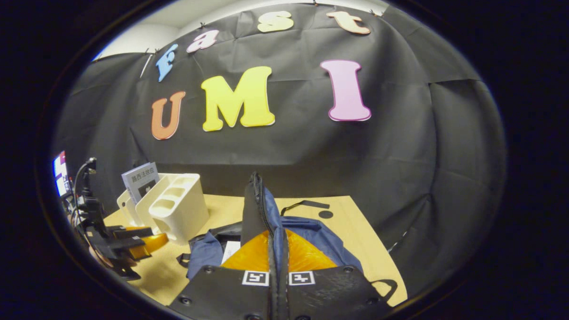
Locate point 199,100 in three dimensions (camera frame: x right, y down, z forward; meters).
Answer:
(-0.417, -0.354, 0.646)

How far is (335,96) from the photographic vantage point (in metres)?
0.516

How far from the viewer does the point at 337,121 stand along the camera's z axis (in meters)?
0.541

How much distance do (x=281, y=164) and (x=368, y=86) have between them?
0.511m

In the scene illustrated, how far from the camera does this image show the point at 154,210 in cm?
31.0

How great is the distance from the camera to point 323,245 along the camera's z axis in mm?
326

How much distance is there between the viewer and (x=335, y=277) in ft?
0.179

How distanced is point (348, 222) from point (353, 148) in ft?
1.034

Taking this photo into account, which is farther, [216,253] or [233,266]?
[216,253]

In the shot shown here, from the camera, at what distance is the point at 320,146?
0.582 m

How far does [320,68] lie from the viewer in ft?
1.716

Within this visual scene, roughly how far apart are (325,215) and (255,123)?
488 millimetres

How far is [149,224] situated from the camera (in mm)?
340

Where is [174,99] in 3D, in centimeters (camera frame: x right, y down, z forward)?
(-61.2, -42.1, 66.2)

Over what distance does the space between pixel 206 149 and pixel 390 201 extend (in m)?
0.892

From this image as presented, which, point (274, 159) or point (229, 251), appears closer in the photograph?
point (229, 251)

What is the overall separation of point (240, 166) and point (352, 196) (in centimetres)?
51.2

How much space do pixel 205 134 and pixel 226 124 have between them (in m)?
0.122

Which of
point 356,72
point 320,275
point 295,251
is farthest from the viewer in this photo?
point 356,72

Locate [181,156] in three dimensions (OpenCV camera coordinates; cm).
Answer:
(-54.3, -3.4, 69.4)

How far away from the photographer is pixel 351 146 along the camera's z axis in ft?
1.855

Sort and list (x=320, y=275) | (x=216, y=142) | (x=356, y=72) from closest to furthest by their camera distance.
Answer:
(x=320, y=275) < (x=356, y=72) < (x=216, y=142)

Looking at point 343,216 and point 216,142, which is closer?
point 343,216
